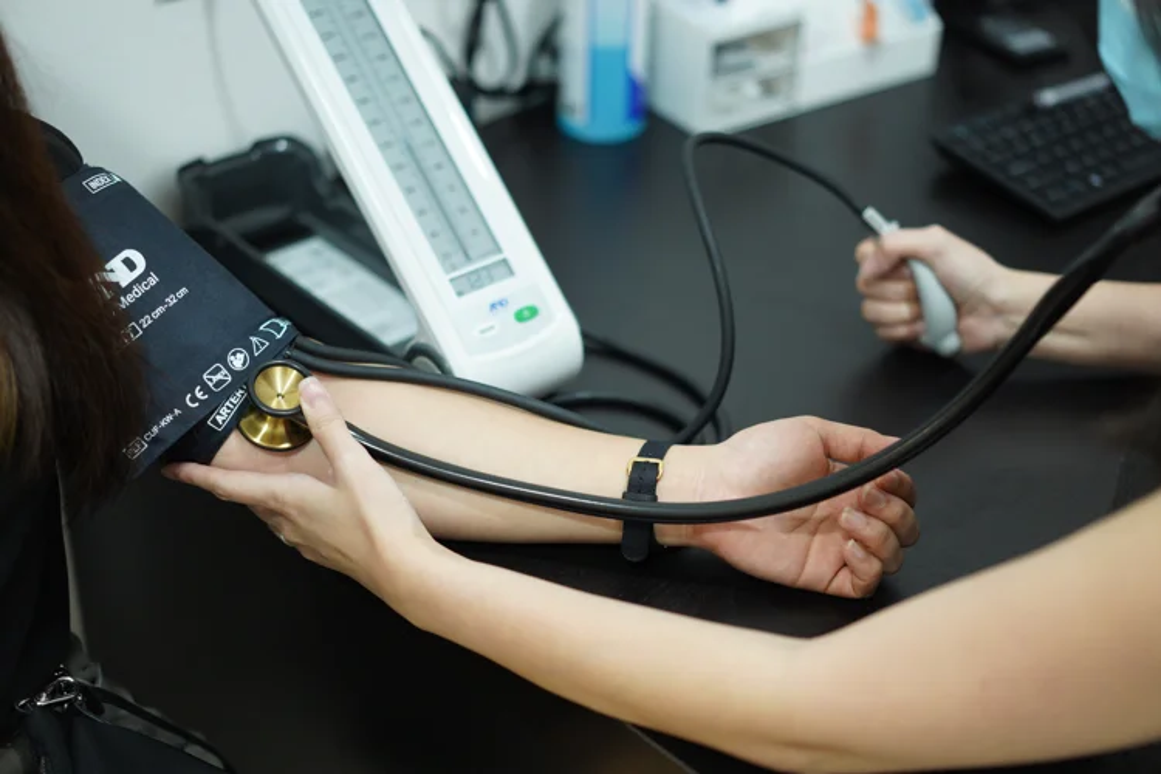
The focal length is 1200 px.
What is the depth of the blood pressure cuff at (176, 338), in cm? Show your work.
Edge pixels: (112, 173), (182, 459)
True size ≈ 18.4 cm
Size in the image = √((182 - 112)² + (459 - 173)²) = 294 px
Distance = focal length × true size / size in the image = 1200 × 18.4 / 294 = 75.1 cm
